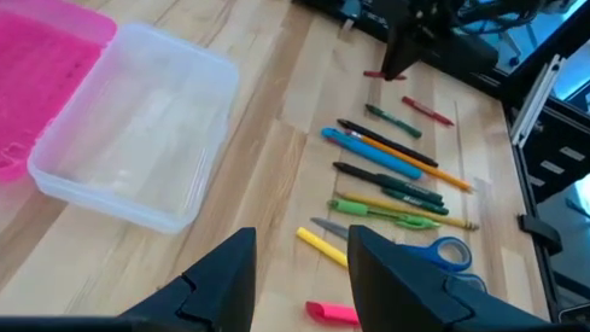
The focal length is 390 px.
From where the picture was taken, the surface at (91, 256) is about 29 centimetres away.
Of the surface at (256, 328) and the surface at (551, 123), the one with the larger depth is the surface at (551, 123).
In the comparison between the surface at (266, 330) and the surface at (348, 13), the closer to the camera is the surface at (266, 330).
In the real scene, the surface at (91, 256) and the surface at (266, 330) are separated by 15 centimetres, point to point.
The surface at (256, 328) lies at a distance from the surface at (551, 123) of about 68 centimetres.
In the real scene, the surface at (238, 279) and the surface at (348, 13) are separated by 64 centimetres, point to point.
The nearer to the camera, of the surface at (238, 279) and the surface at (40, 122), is the surface at (238, 279).
